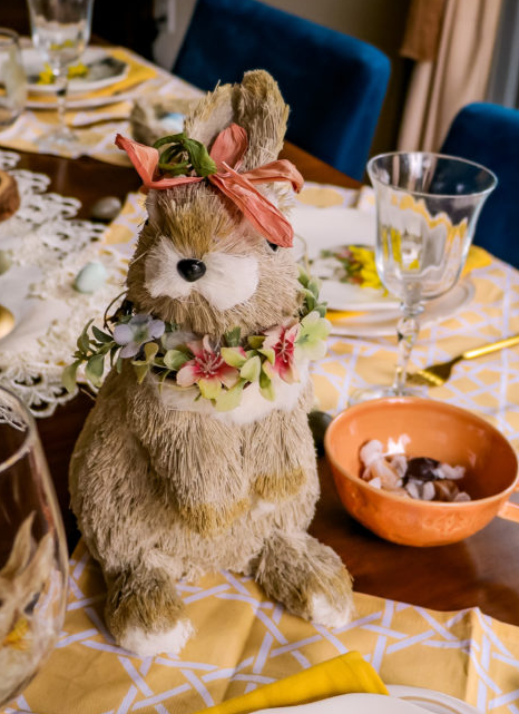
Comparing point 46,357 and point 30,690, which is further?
point 46,357

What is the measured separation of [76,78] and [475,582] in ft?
3.72

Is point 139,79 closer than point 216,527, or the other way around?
point 216,527

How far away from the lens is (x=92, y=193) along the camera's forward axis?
123cm

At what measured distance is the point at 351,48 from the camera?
1.63 meters

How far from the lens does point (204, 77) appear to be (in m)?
1.93

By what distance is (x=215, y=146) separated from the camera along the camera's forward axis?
526mm

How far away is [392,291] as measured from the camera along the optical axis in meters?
0.87

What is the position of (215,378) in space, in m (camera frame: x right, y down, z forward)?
(-0.03, 0.01, 0.54)

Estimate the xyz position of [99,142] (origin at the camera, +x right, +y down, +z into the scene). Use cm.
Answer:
(-23, -31, 135)

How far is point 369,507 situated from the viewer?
26.1 inches

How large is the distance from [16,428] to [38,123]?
3.36 feet

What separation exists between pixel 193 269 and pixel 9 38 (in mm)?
947

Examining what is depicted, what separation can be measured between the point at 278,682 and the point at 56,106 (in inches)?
44.6

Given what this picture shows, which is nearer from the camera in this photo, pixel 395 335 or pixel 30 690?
pixel 30 690

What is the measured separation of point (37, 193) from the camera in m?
1.22

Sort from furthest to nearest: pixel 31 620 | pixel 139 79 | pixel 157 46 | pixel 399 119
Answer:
pixel 157 46 → pixel 399 119 → pixel 139 79 → pixel 31 620

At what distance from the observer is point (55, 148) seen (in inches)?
52.5

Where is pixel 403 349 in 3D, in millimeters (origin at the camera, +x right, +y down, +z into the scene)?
(131, -7, 865)

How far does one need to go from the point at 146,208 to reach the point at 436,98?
2.13m

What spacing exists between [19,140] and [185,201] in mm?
902

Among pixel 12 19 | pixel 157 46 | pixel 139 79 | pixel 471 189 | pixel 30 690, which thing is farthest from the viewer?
pixel 157 46

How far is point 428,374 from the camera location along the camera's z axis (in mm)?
906
